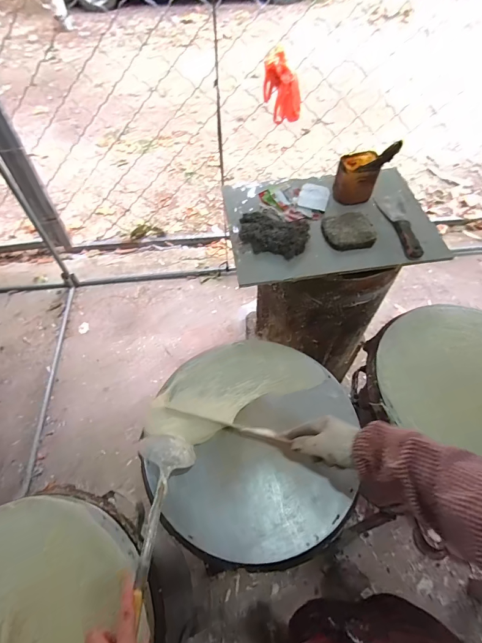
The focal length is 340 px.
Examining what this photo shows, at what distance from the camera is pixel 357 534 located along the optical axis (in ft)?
4.15

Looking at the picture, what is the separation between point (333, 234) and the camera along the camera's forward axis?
0.78 metres

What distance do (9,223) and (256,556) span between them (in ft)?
8.64

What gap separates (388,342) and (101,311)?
1512 mm

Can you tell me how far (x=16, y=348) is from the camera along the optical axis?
5.620 feet

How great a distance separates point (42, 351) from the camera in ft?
5.56

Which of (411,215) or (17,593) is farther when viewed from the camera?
(411,215)

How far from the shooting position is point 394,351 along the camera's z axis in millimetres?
720

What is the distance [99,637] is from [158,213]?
2358 mm

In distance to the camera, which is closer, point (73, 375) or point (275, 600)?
point (275, 600)

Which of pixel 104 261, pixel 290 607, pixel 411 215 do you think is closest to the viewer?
pixel 411 215

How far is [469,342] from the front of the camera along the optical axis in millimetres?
721

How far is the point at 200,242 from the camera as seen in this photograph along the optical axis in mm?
2176

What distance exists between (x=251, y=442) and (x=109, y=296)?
149.2 cm

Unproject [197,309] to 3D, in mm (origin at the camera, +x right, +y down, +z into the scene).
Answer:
(-228, -63, 1804)

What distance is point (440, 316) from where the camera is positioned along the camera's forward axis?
777mm

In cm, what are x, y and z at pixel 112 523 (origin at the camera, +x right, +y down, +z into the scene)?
(-20.7, 32.4, 54.8)

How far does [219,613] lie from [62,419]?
0.96 m

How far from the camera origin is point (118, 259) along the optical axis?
80.62 inches

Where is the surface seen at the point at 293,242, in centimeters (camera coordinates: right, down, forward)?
(11.5, -17.4, 74.8)

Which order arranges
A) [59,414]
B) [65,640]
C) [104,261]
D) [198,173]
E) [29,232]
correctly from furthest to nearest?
[198,173] > [29,232] > [104,261] > [59,414] > [65,640]

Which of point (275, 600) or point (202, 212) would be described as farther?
point (202, 212)

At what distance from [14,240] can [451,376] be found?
257.6 centimetres
